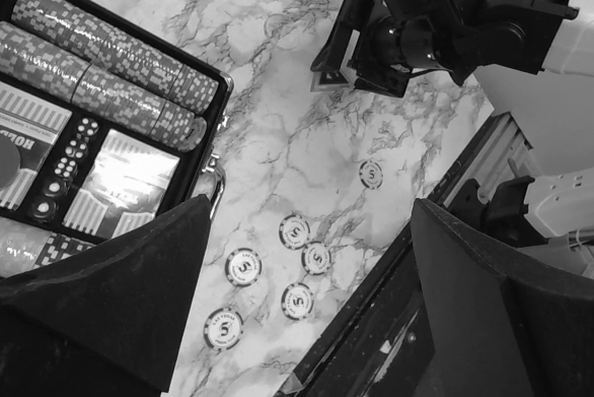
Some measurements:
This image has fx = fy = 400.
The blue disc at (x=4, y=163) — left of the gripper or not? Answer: yes
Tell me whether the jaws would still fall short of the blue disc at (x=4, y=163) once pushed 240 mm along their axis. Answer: no
